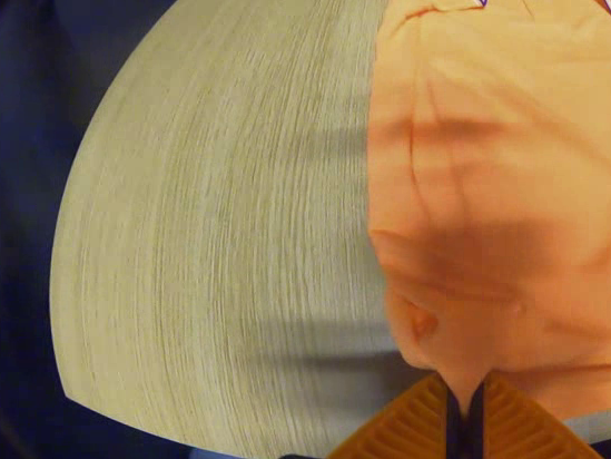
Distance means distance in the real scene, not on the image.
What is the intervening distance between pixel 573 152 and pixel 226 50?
331 mm

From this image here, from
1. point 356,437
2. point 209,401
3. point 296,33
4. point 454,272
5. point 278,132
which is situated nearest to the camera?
point 356,437

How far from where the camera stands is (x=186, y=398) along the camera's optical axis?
0.689 ft

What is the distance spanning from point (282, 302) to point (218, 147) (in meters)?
0.138

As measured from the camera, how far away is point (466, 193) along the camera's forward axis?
0.580 feet

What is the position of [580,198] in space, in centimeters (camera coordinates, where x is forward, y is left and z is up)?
(14.8, -14.5, 2.0)

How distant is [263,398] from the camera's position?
7.48 inches

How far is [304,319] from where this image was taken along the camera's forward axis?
0.638 ft

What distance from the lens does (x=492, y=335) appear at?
0.145 metres

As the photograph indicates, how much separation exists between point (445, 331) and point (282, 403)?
0.350 feet

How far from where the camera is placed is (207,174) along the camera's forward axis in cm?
25.6

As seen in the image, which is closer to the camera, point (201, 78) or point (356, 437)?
point (356, 437)

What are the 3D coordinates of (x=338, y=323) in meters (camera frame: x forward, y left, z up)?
(0.186, -0.015, -0.057)

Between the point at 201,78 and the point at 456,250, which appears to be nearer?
the point at 456,250

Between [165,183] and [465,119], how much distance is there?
0.228 meters

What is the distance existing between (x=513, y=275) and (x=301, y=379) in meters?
0.132

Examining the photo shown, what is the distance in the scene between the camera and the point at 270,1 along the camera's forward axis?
1.139 feet

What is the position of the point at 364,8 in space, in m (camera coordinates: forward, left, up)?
(0.281, -0.030, 0.237)

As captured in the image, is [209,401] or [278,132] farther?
[278,132]

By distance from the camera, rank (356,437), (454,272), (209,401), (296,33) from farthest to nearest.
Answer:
(296,33)
(209,401)
(454,272)
(356,437)

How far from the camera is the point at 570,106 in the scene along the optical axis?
16.9 centimetres

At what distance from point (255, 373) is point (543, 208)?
196 millimetres

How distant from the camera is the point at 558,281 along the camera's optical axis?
14.0 cm
